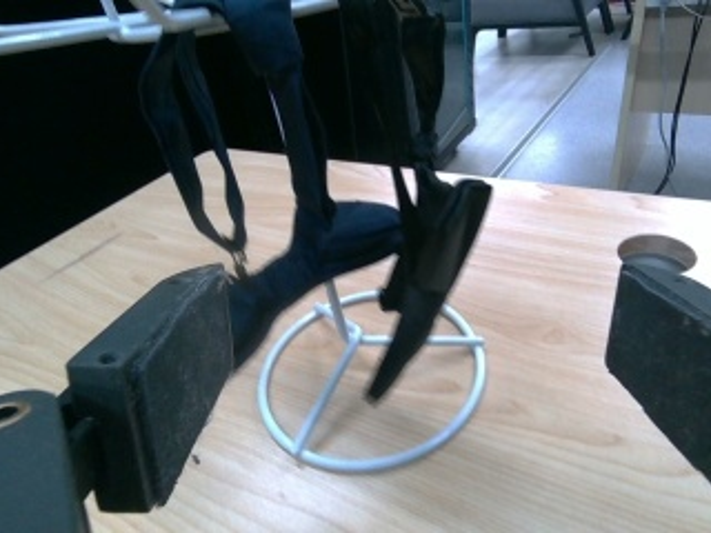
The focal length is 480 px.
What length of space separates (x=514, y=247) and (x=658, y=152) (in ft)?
5.351

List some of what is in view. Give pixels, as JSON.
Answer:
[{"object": "bow ties", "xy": [356, 238]}]

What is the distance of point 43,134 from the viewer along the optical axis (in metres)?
0.866

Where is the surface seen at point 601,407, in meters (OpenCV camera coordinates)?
(0.126, 0.073, 0.241)

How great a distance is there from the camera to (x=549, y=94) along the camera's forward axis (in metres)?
2.344

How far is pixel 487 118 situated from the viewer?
7.399ft

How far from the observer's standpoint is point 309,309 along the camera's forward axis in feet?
1.147

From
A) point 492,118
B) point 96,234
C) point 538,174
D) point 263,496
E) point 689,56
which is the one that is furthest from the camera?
point 492,118

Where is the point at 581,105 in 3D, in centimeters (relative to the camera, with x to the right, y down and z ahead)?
(104.4, -74.6, 217.1)

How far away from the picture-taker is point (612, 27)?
3023 millimetres

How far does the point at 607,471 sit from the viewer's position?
0.704ft

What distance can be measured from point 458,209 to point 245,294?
8.3 centimetres

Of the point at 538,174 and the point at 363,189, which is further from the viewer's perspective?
the point at 538,174

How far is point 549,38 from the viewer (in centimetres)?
318.0

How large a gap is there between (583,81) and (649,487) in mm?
2671

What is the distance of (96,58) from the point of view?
920 mm

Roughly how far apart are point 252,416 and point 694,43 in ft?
4.380

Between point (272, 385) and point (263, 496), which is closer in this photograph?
point (263, 496)
